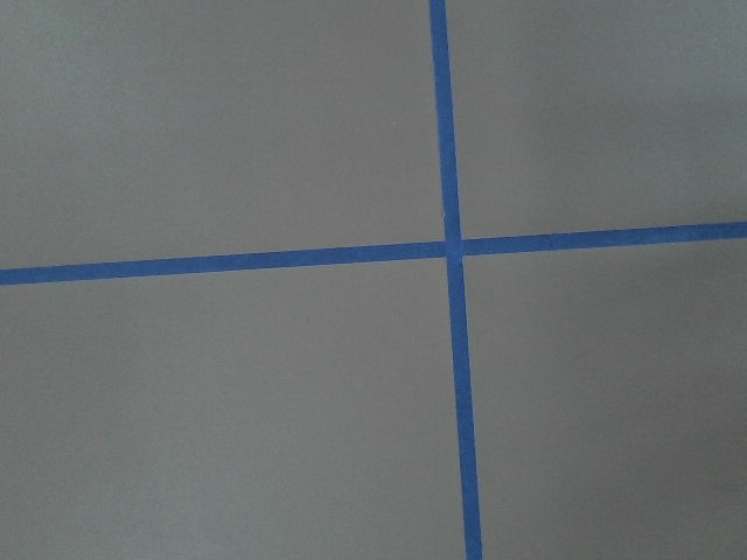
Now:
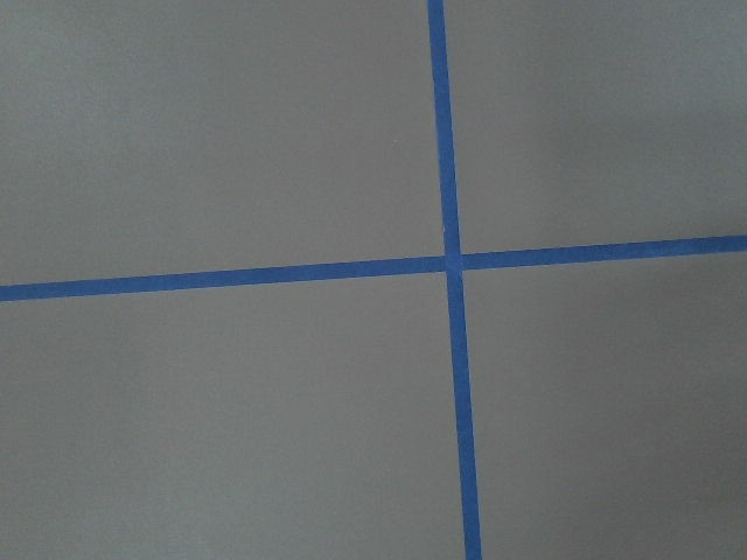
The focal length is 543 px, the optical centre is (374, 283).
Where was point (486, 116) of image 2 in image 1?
[487, 99]
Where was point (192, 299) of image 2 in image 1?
[186, 284]
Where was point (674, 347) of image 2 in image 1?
[675, 334]
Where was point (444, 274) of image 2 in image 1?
[444, 260]
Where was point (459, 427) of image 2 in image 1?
[458, 415]
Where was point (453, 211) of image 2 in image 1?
[454, 196]
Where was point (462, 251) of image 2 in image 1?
[463, 236]
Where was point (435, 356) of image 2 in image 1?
[435, 343]
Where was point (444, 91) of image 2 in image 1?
[445, 73]
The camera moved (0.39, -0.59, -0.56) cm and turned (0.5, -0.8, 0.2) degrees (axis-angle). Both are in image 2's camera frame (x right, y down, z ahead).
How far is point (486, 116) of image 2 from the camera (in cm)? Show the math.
Match in image 1: (487, 99)
Lens distortion: small
Corrected for the turn = (487, 99) rotated by (-0.5, 0.8, -0.2) degrees = (494, 103)
Parallax in y = 103 − 116 = -13 px
Pixels from centre = 103 − 283 = -180 px
Depth = (focal length × move down − pixels from centre × move ahead) / parallax = (543 × (-0.59) − (-180) × (-0.56)) / (-13) = (-320.37 − 100.8) / (-13) = -421.17 / (-13) = 32.4 cm
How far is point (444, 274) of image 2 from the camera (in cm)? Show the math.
Match in image 1: (444, 260)
Lens distortion: small
Corrected for the turn = (444, 260) rotated by (-0.5, 0.8, -0.2) degrees = (452, 264)
Parallax in y = 264 − 274 = -10 px
Pixels from centre = 264 − 283 = -19 px
Depth = (focal length × move down − pixels from centre × move ahead) / parallax = (543 × (-0.59) − (-19) × (-0.56)) / (-10) = (-320.37 − 10.64) / (-10) = -331.01 / (-10) = 33.1 cm
